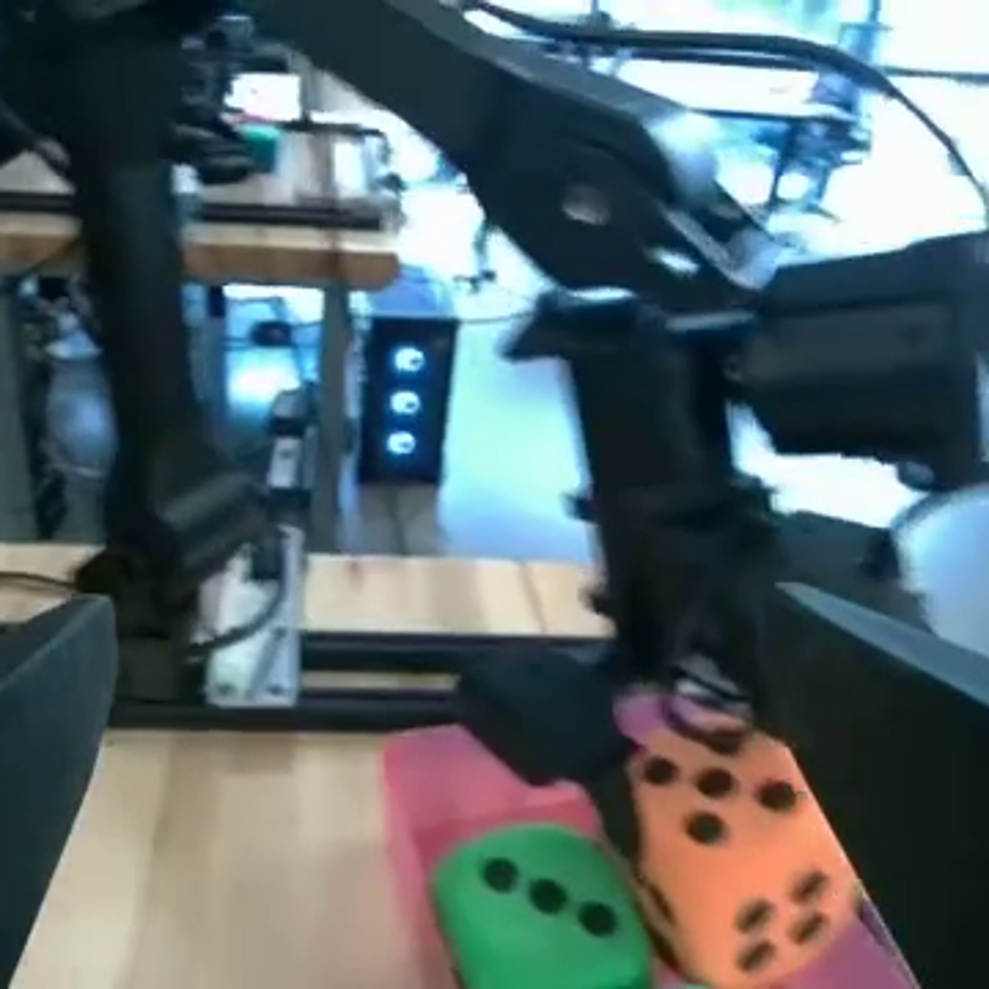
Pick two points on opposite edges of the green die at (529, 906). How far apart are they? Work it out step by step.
True span ≈ 8.2 cm
Endpoints: (435, 906), (633, 906)
Span in the image = 633 - 435 = 198 px
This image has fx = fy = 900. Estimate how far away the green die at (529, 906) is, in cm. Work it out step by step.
Depth = focal length · true span / span in the image = 900 · 8.2 / 198 = 37.3 cm
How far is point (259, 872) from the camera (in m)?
0.47
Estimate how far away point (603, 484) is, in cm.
32.0
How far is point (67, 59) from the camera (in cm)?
36.8
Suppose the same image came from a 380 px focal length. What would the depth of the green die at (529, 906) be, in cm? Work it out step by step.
Depth = focal length · true span / span in the image = 380 · 8.2 / 198 = 15.7 cm
